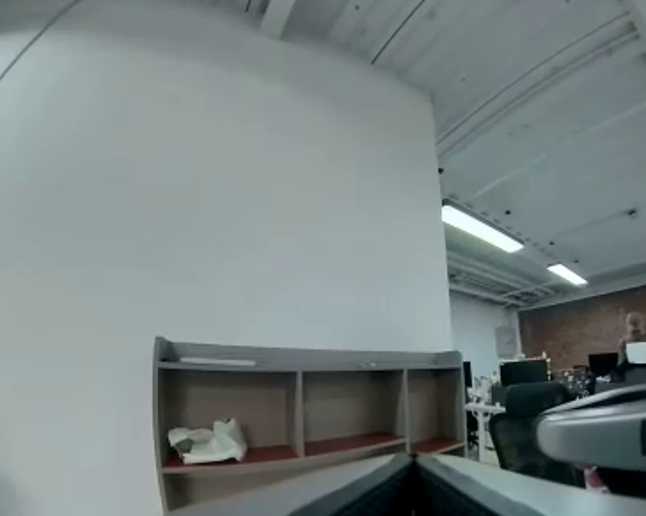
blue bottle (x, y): no blue bottle in view
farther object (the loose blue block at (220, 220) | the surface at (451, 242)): not in frame
depth to the surface at (613, 126) (metres): 1.22
pixel of the wall shelf: (300, 422)
lens-to-surface at (499, 382) distance (metres): 2.53
